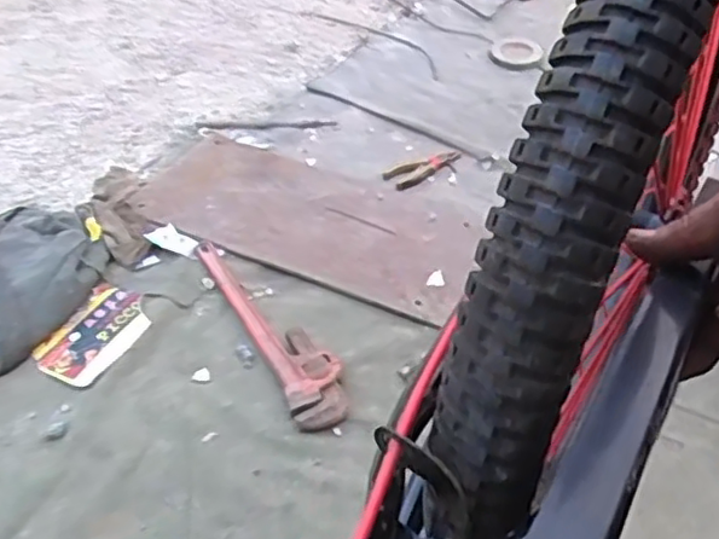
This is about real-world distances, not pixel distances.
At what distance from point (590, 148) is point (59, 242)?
1.035m

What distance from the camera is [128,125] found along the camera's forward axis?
4.944ft

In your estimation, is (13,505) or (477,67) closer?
(13,505)

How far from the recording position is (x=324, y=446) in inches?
36.44

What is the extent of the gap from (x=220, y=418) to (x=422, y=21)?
1.258 meters

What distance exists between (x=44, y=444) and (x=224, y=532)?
0.255 m

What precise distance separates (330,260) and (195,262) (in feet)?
0.670

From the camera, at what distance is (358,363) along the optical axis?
1028 millimetres

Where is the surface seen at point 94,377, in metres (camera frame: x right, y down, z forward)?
(-0.341, 0.139, 1.001)

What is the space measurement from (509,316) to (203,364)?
0.799m

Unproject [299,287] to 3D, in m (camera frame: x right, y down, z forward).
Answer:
(-0.087, 0.024, 1.112)

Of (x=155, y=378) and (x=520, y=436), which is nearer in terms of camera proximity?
(x=520, y=436)

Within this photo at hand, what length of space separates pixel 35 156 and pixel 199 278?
0.531 m

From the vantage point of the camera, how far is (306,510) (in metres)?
0.848

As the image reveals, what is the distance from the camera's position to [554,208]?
27.2 centimetres

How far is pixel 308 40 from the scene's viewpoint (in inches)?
70.39

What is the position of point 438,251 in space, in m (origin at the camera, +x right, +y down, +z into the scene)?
(0.123, -0.028, 1.151)

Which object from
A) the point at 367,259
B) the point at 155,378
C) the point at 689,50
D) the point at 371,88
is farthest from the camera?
the point at 371,88

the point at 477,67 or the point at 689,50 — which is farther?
the point at 477,67

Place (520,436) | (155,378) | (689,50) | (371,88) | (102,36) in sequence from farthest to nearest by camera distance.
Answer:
(102,36) > (371,88) > (155,378) > (520,436) > (689,50)

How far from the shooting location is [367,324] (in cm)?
107.9

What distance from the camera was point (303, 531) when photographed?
0.835 metres

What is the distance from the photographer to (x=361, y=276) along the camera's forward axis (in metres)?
1.128
